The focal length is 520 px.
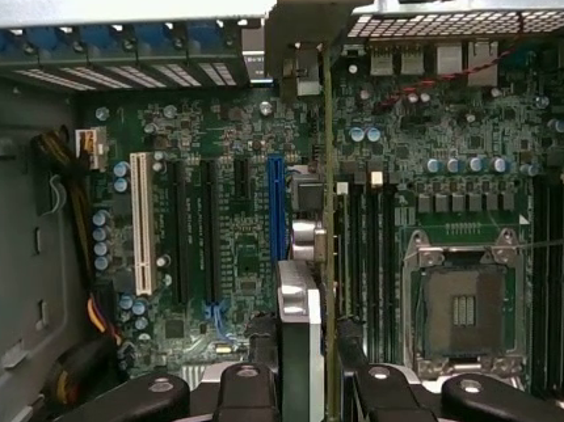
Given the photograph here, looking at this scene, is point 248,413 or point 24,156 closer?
point 248,413

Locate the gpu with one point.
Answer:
[307, 290]

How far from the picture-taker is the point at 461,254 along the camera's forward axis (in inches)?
12.72

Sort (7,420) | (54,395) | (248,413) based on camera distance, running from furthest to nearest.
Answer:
(54,395), (7,420), (248,413)

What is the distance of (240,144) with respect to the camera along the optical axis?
0.32m

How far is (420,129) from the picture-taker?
314 mm

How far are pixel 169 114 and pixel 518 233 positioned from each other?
0.23 metres

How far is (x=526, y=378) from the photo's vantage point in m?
0.34

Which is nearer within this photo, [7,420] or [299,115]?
[7,420]

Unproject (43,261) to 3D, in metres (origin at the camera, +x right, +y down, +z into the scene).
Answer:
(-0.125, 0.026, 0.271)

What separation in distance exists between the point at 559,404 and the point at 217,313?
0.712ft

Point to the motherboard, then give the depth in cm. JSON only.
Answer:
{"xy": [221, 236], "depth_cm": 32.1}

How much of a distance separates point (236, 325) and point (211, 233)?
2.36 inches

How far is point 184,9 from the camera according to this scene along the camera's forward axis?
0.16 m

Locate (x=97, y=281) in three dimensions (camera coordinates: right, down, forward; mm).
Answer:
(-113, 43, 317)

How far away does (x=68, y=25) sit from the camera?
16.2cm

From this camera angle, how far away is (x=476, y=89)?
12.31 inches

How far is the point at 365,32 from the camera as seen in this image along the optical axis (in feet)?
0.86

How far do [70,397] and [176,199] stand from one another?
0.12 m
